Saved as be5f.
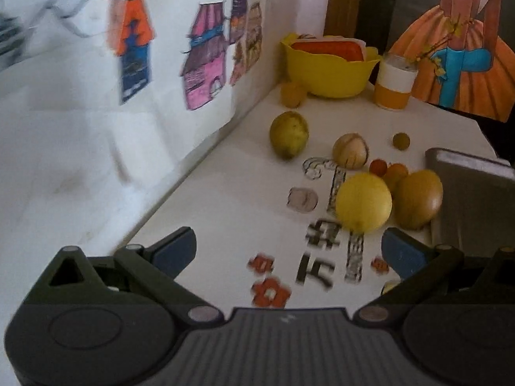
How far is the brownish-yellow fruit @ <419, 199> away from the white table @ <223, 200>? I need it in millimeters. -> about 204mm
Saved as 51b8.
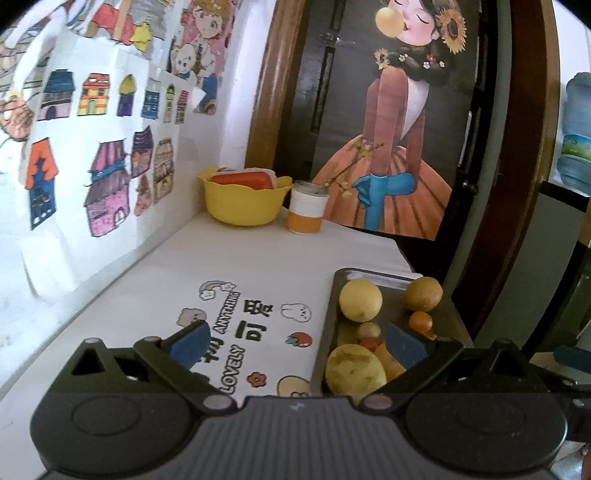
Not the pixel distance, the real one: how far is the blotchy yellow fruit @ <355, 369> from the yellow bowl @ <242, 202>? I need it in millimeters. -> about 399mm
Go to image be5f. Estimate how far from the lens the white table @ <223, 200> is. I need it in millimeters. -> about 298mm
